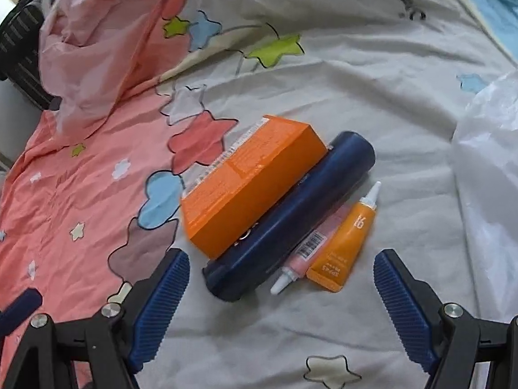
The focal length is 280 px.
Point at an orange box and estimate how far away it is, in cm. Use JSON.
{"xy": [269, 160], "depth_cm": 16.1}
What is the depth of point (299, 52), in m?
0.272
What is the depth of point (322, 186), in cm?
16.5
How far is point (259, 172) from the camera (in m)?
0.158
